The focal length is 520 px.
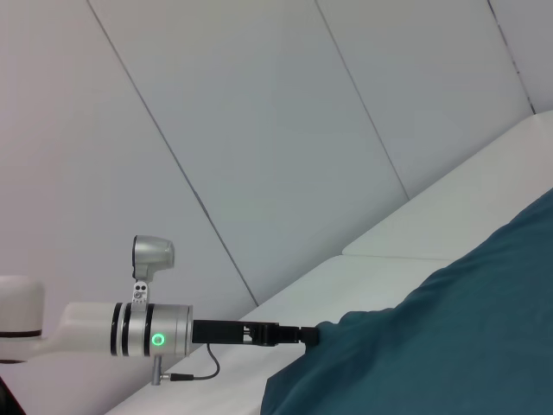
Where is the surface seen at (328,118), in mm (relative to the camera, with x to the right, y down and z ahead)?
(92, -179, 1023)

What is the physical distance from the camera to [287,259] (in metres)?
0.99

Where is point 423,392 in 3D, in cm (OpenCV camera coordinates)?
(12.6, 16.1, 46.7)

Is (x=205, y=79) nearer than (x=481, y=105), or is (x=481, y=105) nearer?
(x=205, y=79)

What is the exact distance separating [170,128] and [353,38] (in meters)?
0.41

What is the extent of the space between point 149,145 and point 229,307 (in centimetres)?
32.0

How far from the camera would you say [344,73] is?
103.2 cm

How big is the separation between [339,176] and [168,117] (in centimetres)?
34.6

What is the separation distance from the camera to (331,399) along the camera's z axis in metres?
0.52

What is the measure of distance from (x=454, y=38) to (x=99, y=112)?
29.14 inches

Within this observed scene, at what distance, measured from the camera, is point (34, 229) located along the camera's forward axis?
2.726ft

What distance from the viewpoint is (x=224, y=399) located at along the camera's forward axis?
663 mm

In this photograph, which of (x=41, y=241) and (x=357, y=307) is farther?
(x=41, y=241)

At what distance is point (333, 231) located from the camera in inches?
40.57

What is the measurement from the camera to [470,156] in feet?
3.76

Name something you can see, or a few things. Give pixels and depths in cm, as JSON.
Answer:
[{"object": "shirt", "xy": [449, 338], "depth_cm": 52.3}]

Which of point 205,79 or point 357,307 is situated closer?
point 357,307

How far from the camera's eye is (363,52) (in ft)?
3.43
